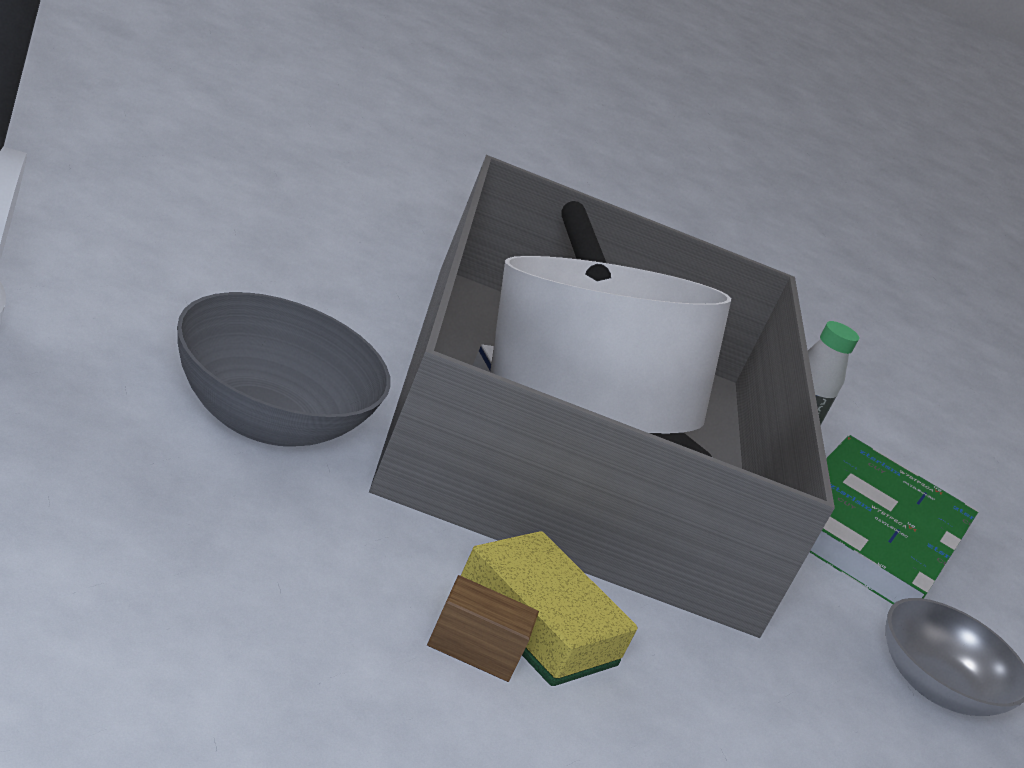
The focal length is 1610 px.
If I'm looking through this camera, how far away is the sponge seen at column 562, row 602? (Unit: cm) Approx. 104.3 centimetres.
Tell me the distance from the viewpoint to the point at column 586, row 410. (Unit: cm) Approx. 109.2 centimetres.
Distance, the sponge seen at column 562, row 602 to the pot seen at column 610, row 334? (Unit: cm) Approx. 19.5 centimetres.
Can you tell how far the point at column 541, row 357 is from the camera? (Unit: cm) Approx. 114.2 centimetres.
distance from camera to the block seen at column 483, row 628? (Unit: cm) Approx. 99.7 centimetres.
